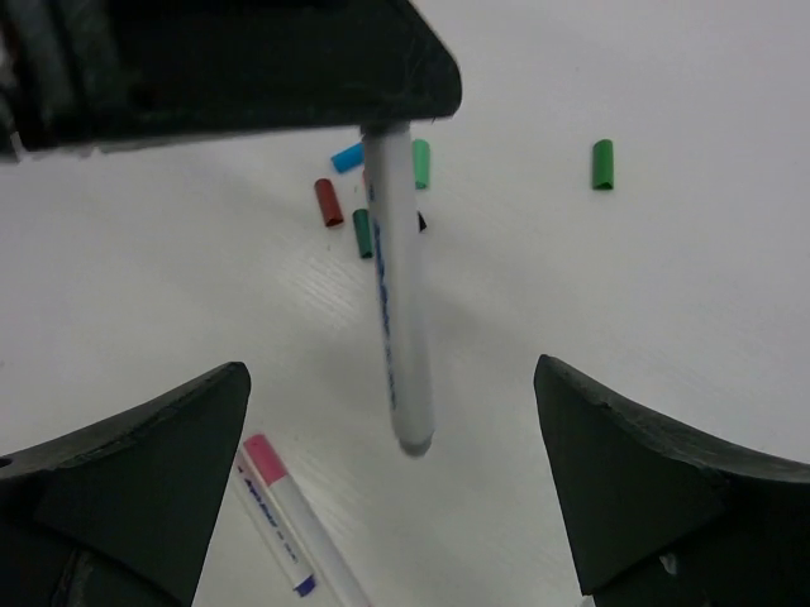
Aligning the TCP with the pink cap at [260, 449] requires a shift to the left.
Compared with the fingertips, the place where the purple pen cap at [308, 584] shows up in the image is lower.
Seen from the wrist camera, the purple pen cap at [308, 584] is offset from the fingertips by 2.0in to the left.
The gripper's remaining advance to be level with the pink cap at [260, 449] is 1.7in.
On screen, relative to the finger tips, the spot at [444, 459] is lower.
